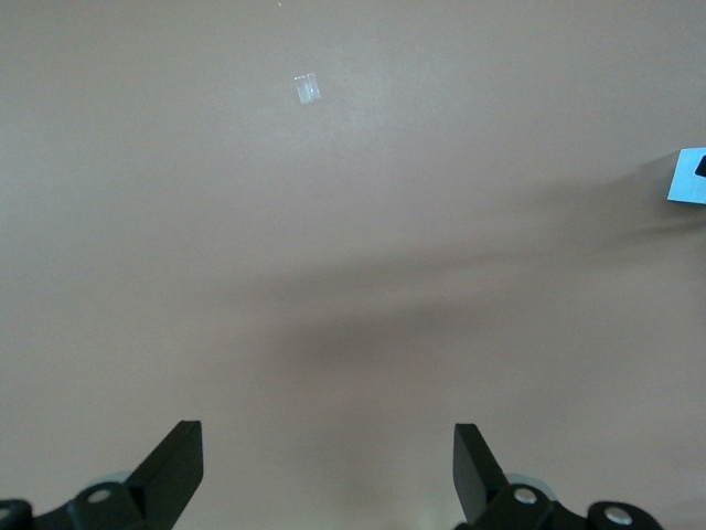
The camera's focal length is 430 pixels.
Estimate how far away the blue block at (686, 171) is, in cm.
50.4
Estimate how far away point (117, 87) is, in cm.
48.8
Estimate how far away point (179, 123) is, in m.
0.498
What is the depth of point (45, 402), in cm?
58.8
